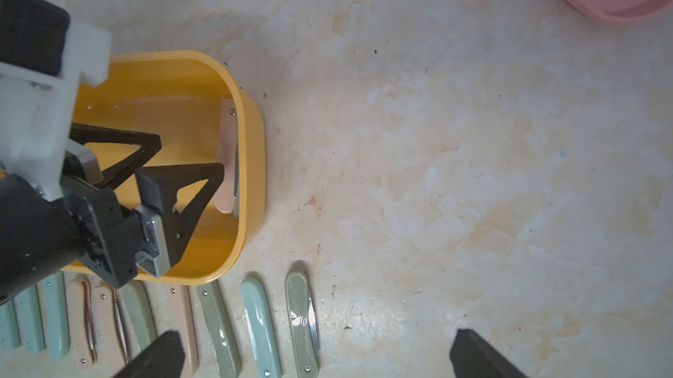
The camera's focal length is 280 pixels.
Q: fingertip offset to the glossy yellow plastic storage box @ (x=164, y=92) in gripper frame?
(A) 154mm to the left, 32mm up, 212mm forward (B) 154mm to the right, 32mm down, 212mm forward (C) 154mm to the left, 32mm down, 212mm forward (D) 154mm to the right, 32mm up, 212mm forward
(A)
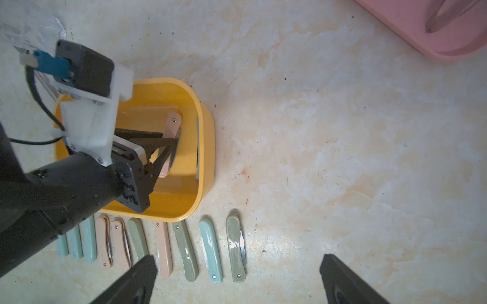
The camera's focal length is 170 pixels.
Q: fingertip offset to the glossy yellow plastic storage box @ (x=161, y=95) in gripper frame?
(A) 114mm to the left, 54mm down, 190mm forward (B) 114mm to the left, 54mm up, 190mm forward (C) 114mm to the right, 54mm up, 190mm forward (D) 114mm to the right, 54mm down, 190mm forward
(B)
